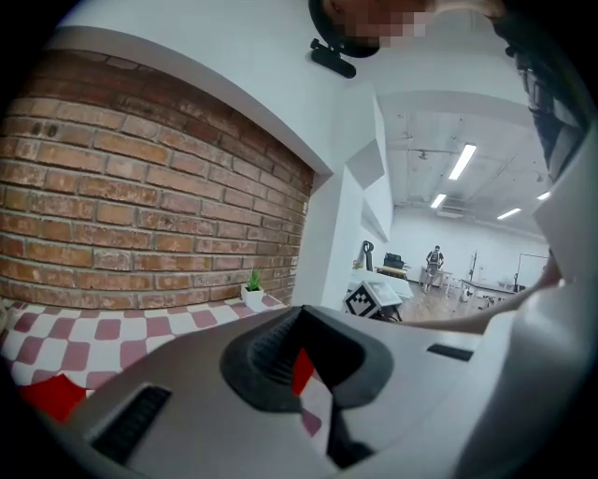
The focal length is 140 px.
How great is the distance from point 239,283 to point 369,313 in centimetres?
48.4

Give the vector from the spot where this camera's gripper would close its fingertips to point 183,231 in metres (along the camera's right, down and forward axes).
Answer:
(-0.352, -0.075, 0.240)

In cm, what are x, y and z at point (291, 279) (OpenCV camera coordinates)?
(-5.1, 23.1, 78.8)

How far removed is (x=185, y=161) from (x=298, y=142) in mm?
414

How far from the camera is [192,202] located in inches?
14.04

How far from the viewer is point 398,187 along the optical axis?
3712 mm

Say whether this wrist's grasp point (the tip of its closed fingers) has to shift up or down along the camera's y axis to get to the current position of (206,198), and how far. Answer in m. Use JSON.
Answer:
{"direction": "up", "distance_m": 0.179}

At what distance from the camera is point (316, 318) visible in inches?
3.59

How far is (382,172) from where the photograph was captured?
871mm

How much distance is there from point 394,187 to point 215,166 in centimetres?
485.3

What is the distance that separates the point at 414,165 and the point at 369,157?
10.002 ft

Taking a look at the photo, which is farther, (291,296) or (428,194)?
(428,194)

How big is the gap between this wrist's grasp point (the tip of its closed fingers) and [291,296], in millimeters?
764

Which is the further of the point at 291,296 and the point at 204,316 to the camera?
the point at 291,296

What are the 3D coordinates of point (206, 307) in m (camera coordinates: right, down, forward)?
(-0.313, 0.231, 0.399)

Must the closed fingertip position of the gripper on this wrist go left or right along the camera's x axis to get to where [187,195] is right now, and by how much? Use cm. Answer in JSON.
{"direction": "left", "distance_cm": 33.8}

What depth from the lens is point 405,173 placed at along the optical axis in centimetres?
291.3

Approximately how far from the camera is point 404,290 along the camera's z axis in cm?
100.8

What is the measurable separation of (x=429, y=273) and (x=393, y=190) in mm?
2880

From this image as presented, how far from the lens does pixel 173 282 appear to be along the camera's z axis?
0.34 m

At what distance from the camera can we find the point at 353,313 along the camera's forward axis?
0.24m

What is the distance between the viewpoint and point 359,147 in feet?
2.10

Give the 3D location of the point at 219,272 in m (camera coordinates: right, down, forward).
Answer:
(-0.288, 0.121, 0.458)

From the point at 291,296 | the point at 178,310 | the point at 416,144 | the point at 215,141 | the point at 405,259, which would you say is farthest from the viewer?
the point at 405,259

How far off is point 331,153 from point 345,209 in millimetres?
310

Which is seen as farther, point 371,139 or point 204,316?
point 371,139

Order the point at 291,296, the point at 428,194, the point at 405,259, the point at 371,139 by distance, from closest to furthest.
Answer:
1. the point at 371,139
2. the point at 291,296
3. the point at 428,194
4. the point at 405,259
